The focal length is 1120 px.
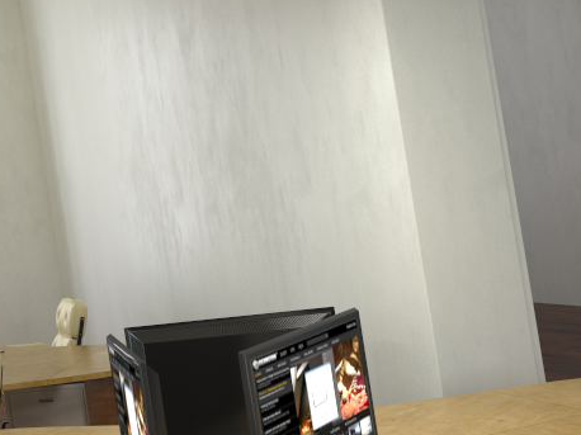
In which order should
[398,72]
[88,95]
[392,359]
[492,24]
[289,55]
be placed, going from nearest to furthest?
[398,72], [392,359], [289,55], [88,95], [492,24]

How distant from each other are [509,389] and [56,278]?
24.8 ft

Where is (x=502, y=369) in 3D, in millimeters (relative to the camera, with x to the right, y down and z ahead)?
(1007, 741, 5908)

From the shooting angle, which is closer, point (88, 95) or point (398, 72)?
point (398, 72)

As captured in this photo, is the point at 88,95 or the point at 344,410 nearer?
the point at 344,410

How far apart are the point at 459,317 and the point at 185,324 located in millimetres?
1908

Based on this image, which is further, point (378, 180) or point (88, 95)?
point (88, 95)

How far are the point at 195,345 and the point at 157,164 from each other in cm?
461

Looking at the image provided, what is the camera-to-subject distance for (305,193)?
6.67 metres

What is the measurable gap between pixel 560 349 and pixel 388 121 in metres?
4.75

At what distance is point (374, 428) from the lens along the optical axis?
13.6 ft

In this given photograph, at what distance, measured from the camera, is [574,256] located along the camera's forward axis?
12.1 meters

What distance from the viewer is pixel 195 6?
300 inches

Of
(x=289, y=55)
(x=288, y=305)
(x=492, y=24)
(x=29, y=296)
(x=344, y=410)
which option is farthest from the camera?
(x=492, y=24)

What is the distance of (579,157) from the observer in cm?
1178

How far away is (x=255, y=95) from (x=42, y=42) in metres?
4.86

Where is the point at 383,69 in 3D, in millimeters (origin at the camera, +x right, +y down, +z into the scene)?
(443, -732, 5733)

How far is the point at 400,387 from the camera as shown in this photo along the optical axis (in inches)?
239

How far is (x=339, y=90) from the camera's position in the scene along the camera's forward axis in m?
6.14

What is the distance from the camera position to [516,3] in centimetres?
1217

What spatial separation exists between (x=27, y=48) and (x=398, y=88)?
23.1ft

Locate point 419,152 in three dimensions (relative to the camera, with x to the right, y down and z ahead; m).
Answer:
(0.61, -0.32, 5.73)

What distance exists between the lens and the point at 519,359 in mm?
5951
